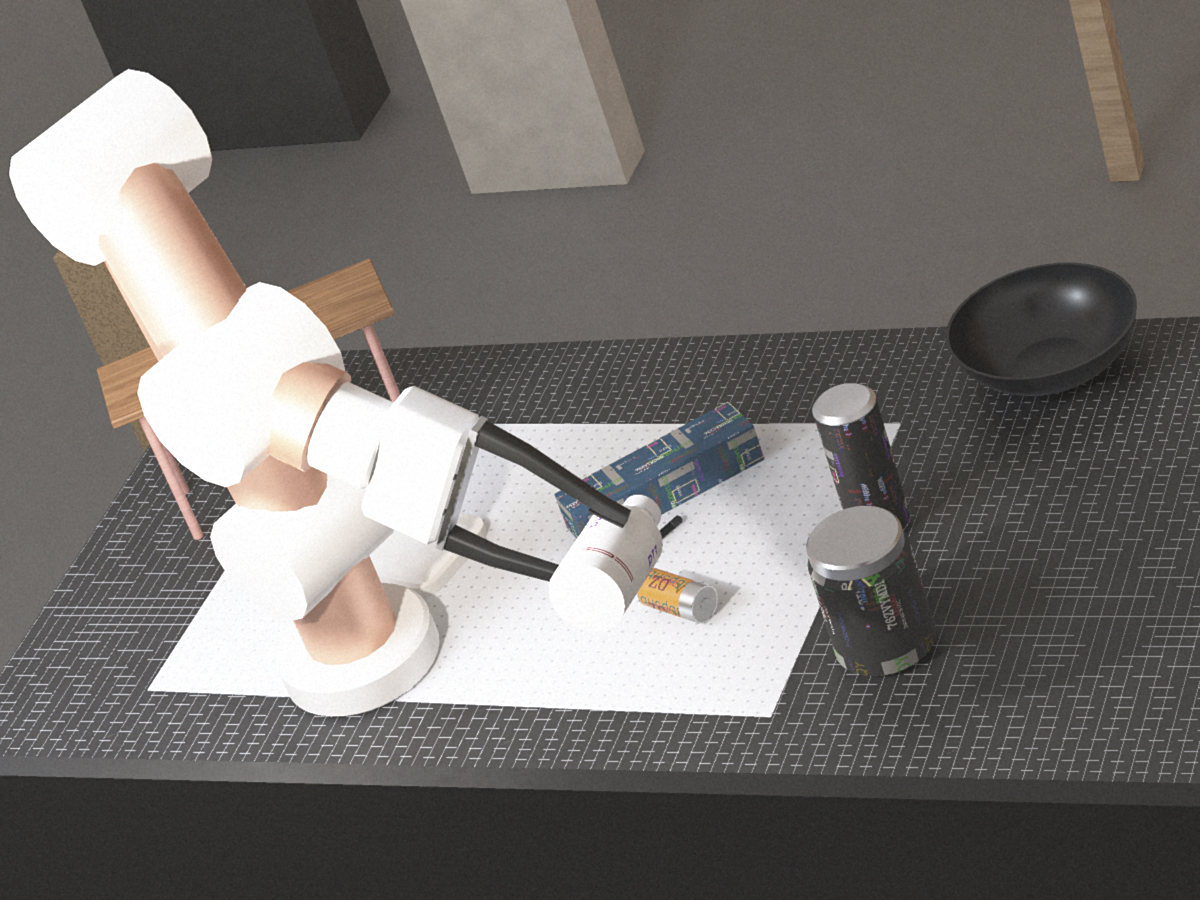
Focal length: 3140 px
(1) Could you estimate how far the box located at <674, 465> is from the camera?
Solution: 2.71m.
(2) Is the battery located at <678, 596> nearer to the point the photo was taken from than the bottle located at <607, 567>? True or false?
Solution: False.
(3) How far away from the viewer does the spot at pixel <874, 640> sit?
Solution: 2.45m.
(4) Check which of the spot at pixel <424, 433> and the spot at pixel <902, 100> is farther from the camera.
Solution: The spot at pixel <902, 100>.
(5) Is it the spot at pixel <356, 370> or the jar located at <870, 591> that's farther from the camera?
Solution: The spot at pixel <356, 370>.
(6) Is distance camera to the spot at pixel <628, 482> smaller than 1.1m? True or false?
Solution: False.
